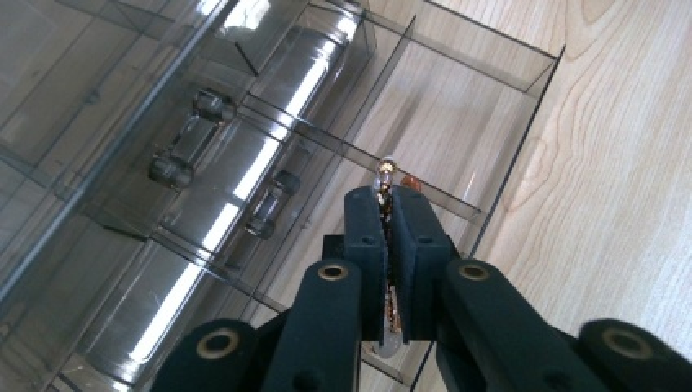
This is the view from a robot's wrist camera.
> Check if the spot at column 527, row 159 is closer to camera than the spot at column 630, row 302. Reply YES or NO.
NO
> Tell me which of the spot at column 524, row 222 and the spot at column 201, row 28 sits nearer to the lens.
the spot at column 201, row 28
> In this photo, does the spot at column 325, row 162 lie less than 90 millimetres from the point the shot was taken from? Reply YES or NO.
NO
> Camera-to-spot at column 669, row 306 range?
152 millimetres
